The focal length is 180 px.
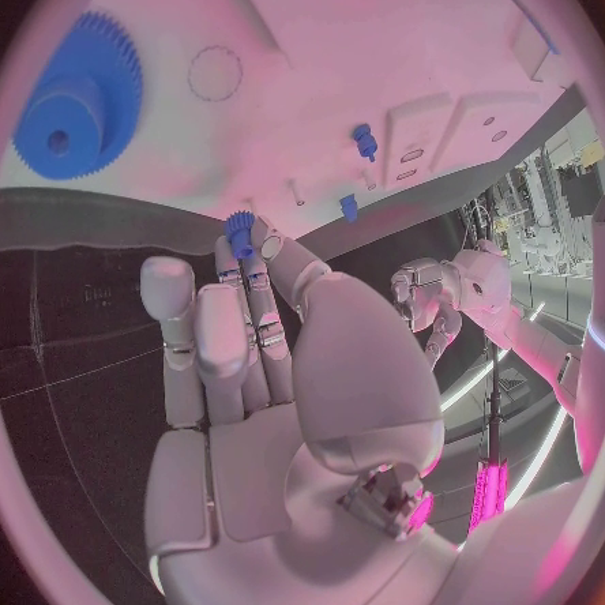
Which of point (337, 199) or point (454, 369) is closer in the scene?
point (337, 199)

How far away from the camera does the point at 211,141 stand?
0.269 ft

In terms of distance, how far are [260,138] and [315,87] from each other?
0.042m

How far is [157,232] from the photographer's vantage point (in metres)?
0.146

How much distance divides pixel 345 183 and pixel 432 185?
0.627 ft

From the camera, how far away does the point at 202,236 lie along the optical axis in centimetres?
19.5

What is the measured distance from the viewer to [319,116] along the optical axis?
0.091 m

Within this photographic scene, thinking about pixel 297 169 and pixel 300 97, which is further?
pixel 297 169

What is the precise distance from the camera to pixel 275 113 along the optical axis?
0.081 meters

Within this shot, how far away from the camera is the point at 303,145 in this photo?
0.371 ft

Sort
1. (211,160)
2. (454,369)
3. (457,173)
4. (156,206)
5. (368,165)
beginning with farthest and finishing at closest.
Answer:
(454,369) > (457,173) > (368,165) > (156,206) > (211,160)

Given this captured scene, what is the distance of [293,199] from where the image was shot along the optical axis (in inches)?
7.33

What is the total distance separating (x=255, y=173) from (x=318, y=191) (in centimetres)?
8.2

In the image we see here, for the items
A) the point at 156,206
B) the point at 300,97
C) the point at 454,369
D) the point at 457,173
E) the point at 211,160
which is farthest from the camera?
the point at 454,369

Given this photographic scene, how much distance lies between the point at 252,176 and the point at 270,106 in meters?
0.057

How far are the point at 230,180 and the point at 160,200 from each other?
0.056 metres

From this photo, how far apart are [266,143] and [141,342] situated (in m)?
0.652

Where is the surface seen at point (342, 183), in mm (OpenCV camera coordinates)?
(44, -105, 183)

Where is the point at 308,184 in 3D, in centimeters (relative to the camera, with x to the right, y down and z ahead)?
(0.6, -9.3, 16.7)

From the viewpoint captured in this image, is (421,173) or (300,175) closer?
(300,175)

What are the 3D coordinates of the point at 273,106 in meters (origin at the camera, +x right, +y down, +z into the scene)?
(-0.016, -0.084, 0.076)

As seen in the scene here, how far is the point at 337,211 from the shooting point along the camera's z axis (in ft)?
0.853

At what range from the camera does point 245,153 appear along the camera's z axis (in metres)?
0.102
